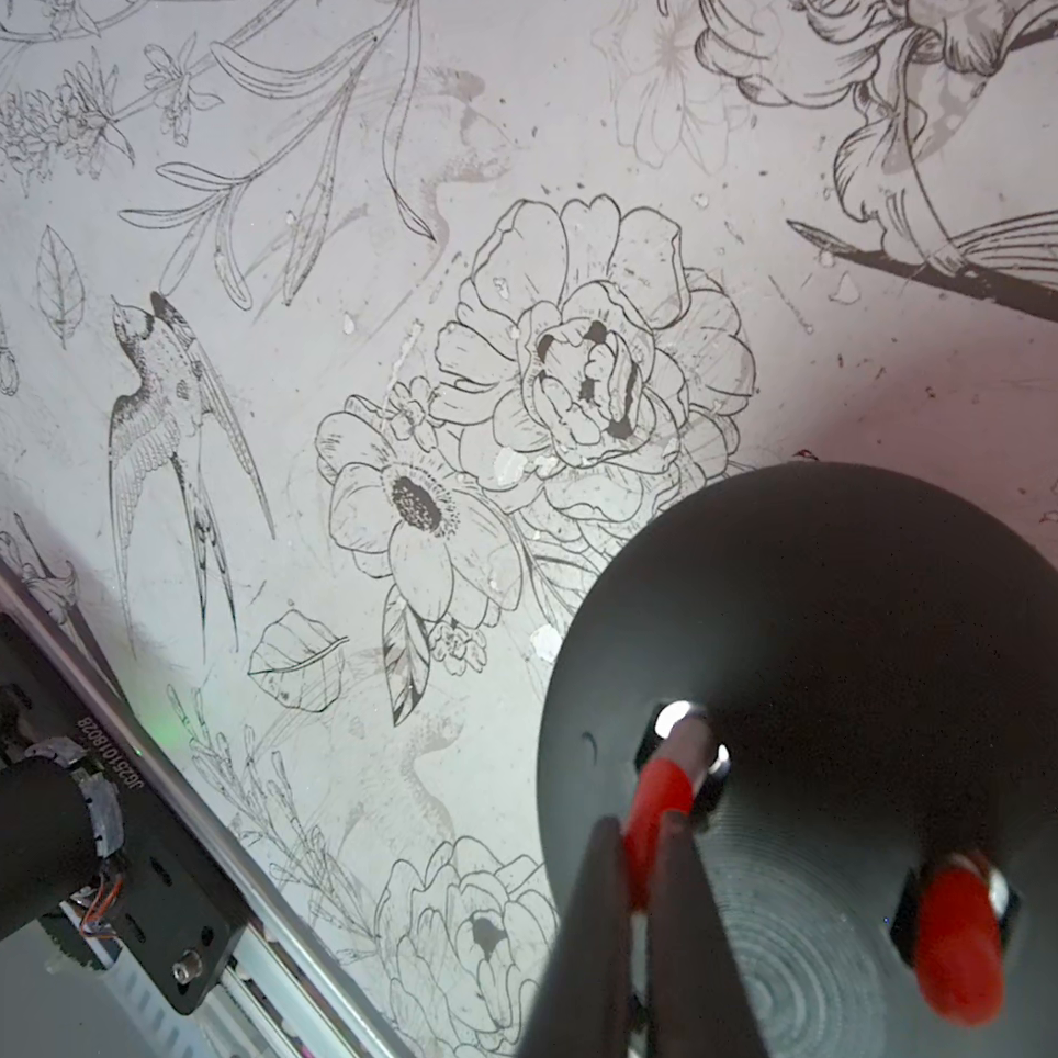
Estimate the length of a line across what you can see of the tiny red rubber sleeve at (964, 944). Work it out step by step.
Actual span ≈ 1.0 cm
Endpoints: (915, 947), (1001, 943)
Span in pixels = √((1001 - 915)² + (947 - 943)²) = 86 px
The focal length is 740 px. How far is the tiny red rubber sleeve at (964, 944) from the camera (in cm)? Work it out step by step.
Distance from the camera = focal length × actual span / span in pixels = 740 × 1.0 / 86 = 8.6 cm
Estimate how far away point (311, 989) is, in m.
0.320
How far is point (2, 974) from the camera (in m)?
0.418
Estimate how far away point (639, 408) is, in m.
0.228
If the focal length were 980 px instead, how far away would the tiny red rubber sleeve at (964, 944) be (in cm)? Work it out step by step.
Distance from the camera = focal length × actual span / span in pixels = 980 × 1.0 / 86 = 11.4 cm
